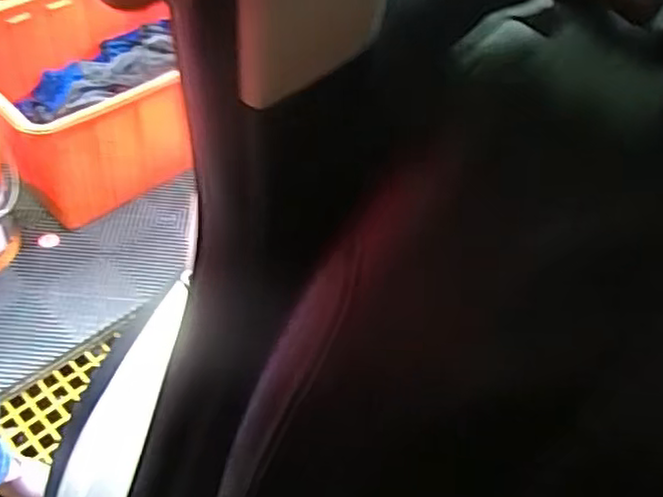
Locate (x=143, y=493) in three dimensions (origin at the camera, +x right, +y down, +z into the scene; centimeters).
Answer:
(-15.9, 20.8, 55.7)

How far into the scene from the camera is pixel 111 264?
1794 mm

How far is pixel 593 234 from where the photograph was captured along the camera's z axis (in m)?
0.280

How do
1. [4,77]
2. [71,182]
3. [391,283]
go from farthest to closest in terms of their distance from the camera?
1. [4,77]
2. [71,182]
3. [391,283]

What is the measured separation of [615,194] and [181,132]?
5.430 feet

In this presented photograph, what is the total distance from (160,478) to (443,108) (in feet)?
1.380

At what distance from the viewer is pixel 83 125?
5.200 feet

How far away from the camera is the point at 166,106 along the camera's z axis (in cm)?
176.7

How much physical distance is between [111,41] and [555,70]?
6.559ft

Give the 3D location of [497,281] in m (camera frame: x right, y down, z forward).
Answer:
(0.075, 0.015, 0.311)

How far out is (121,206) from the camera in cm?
188.5

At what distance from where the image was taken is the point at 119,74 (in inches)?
75.72

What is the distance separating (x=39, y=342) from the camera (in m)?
1.602

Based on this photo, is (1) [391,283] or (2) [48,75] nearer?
(1) [391,283]

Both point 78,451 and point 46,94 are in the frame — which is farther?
point 46,94

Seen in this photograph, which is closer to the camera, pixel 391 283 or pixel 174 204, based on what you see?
pixel 391 283

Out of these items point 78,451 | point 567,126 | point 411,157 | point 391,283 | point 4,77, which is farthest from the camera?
point 4,77

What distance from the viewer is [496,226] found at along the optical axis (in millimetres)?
300

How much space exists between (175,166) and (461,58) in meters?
1.691

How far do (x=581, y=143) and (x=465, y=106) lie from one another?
0.047 metres

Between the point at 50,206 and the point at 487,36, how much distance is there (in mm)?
1702

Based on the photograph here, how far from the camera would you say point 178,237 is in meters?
1.865

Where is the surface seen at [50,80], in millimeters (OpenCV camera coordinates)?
(-821, -490, 1959)
